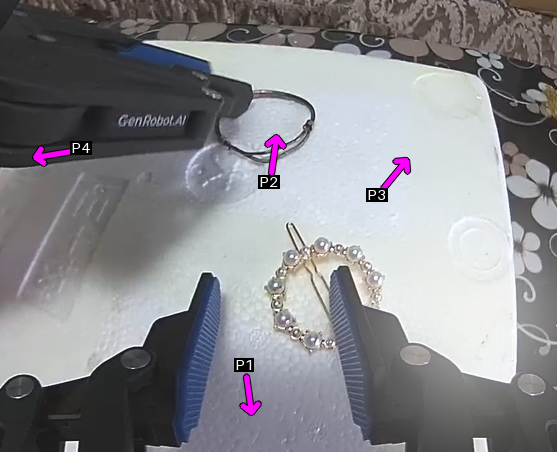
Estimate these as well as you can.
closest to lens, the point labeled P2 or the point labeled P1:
The point labeled P1.
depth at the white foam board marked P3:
6.7 inches.
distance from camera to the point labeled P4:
3.0 inches.
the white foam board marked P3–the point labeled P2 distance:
2.4 inches.
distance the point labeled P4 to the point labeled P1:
3.9 inches.
